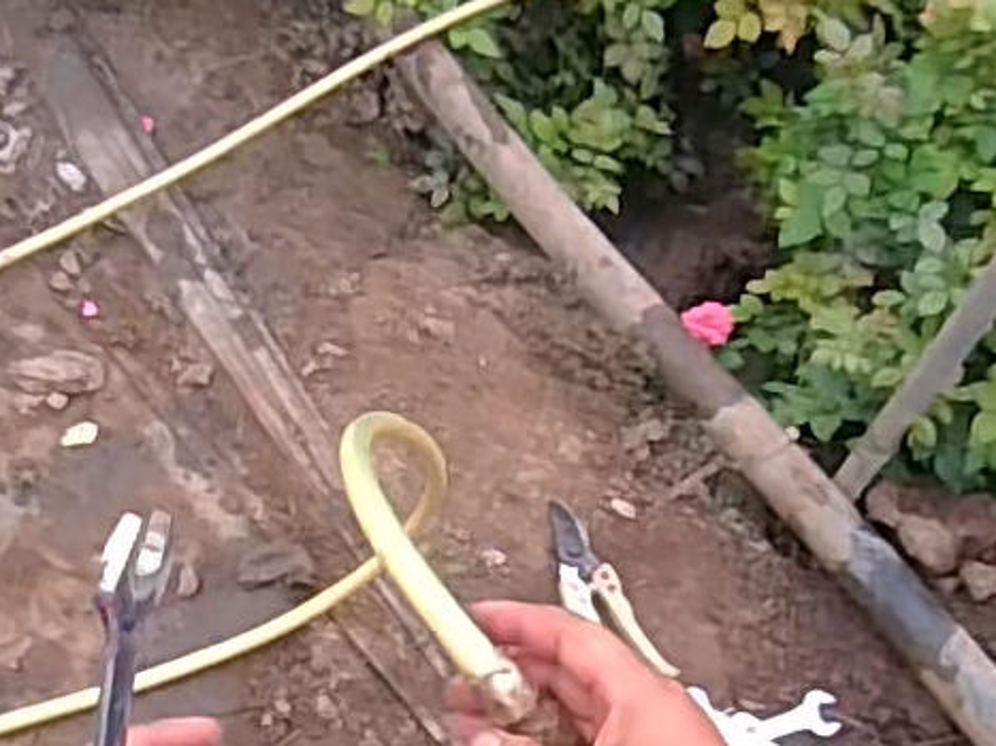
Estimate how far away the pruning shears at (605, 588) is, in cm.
103.2
